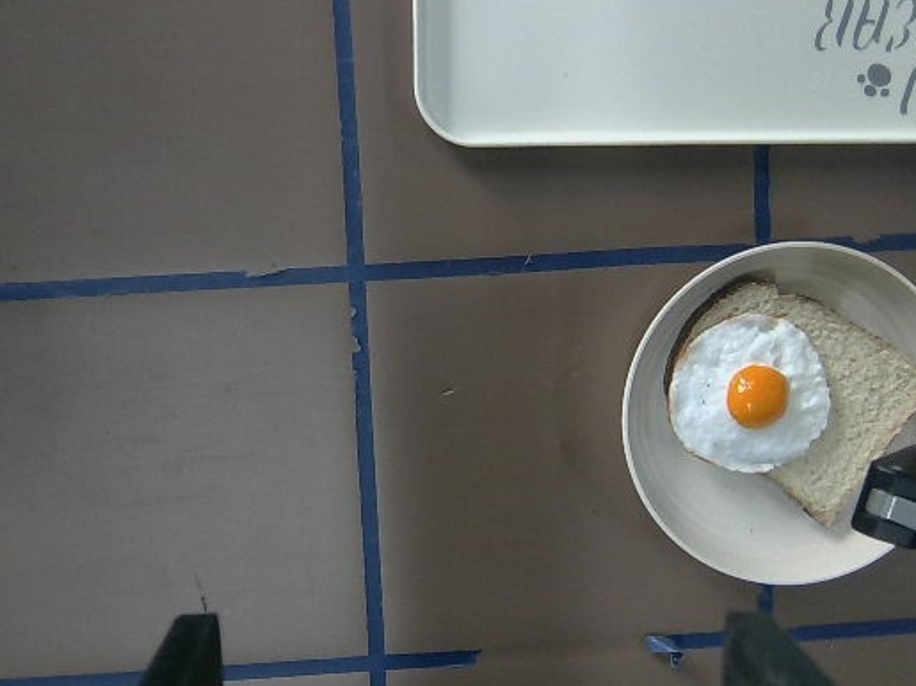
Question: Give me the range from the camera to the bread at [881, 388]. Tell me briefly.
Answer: The camera is separated from the bread at [881, 388] by 47.3 cm.

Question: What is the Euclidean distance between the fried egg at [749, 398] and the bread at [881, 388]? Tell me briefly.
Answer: The Euclidean distance from the fried egg at [749, 398] to the bread at [881, 388] measures 8.4 cm.

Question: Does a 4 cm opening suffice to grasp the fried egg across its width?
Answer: no

